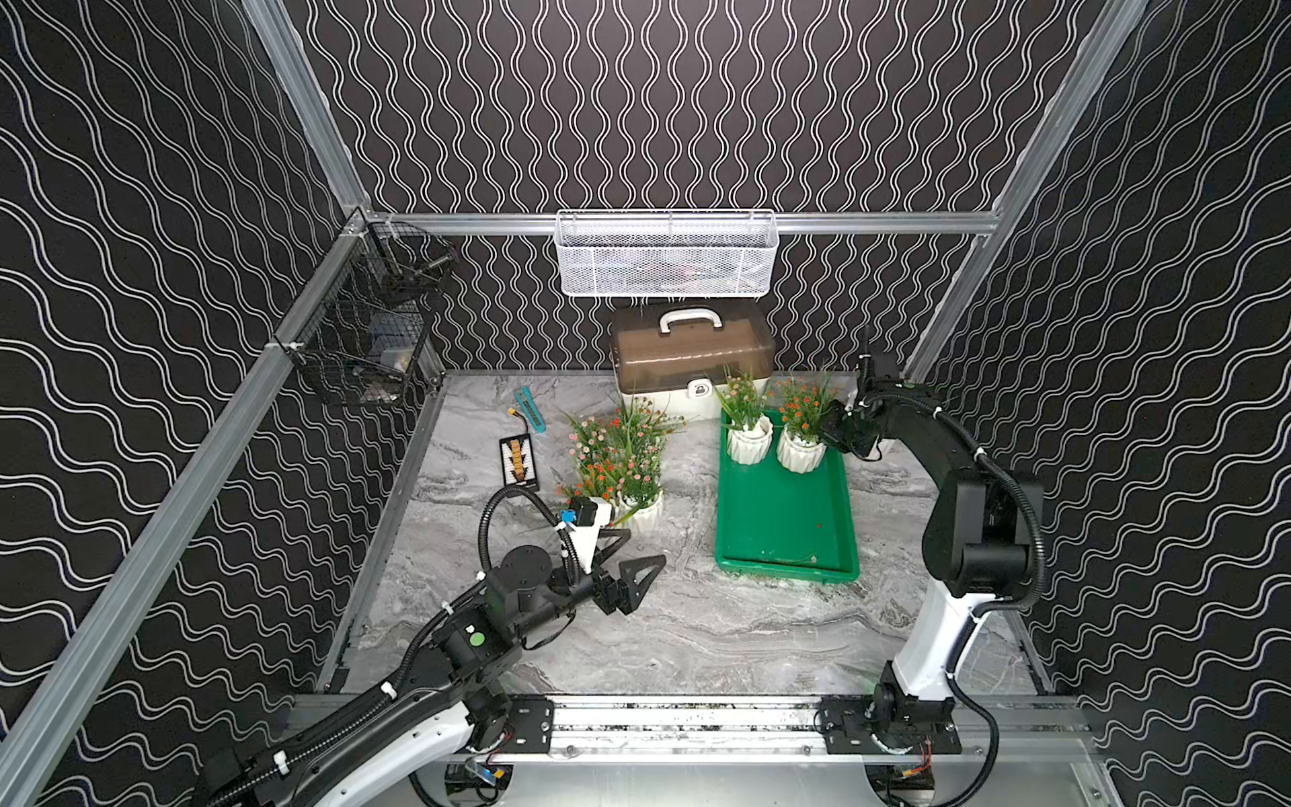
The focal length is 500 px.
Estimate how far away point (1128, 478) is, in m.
0.69
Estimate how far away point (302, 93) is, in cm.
76.6
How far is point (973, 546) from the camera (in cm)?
53.1
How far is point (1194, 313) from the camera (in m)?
0.60
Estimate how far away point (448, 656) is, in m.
0.55
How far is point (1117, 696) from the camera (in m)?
0.71
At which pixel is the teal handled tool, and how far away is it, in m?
(538, 419), 1.129 m
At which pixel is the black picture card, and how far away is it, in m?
(521, 475), 1.022 m
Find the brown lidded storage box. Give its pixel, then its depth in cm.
(676, 354), 96.8 cm
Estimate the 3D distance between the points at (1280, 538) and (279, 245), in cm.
128.2
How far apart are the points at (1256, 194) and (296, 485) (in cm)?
127.7
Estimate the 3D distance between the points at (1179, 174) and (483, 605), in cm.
101.8
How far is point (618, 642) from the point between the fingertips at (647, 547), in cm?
22.8
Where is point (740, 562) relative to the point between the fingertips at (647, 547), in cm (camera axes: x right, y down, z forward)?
16.1, 6.3, 14.9
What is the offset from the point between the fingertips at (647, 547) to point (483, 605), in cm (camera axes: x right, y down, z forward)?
-20.0, 4.7, -10.2
